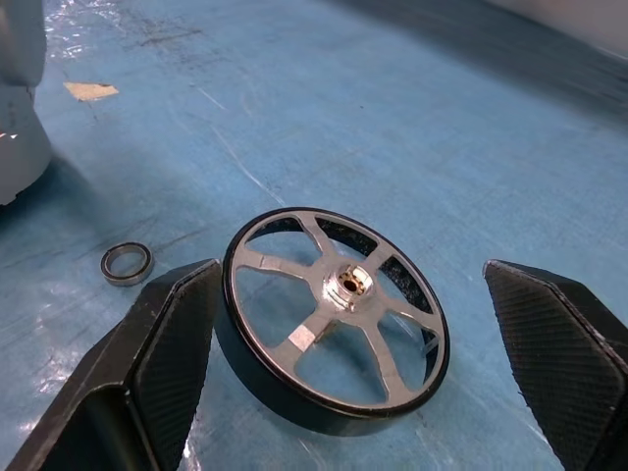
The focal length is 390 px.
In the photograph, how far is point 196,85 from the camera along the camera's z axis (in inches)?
10.66

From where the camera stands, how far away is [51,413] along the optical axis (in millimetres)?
52

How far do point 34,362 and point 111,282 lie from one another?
0.04 metres

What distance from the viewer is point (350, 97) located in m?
0.29

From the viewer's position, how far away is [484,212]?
0.22 metres

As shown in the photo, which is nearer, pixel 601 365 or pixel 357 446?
pixel 601 365

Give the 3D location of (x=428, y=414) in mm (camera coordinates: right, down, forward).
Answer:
(43, 64, 139)

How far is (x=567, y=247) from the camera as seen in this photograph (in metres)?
0.21

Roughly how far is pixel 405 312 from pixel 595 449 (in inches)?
3.18

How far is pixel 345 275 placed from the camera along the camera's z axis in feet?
0.46

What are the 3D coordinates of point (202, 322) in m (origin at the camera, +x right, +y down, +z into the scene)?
(-0.024, 0.019, 0.087)

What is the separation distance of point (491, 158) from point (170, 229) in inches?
8.05

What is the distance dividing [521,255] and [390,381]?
11.9cm

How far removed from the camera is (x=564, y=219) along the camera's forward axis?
0.22 metres

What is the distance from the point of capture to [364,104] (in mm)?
284

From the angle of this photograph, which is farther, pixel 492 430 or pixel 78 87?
pixel 78 87

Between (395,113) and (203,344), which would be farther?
(395,113)
